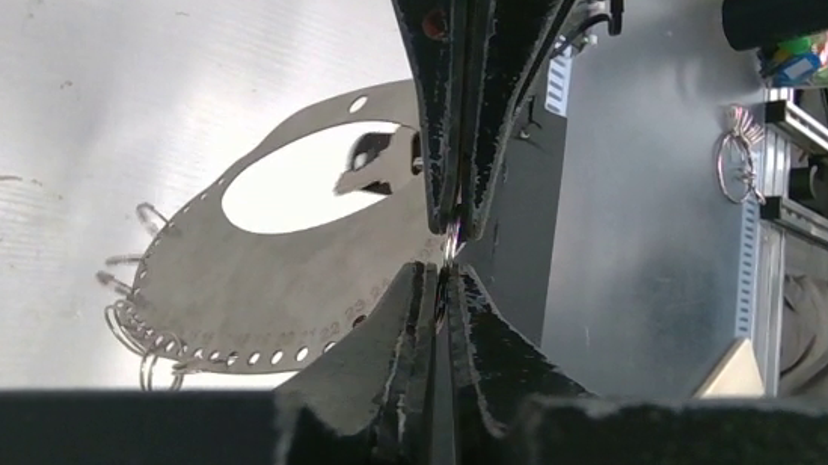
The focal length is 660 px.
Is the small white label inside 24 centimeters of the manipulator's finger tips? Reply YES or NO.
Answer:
NO
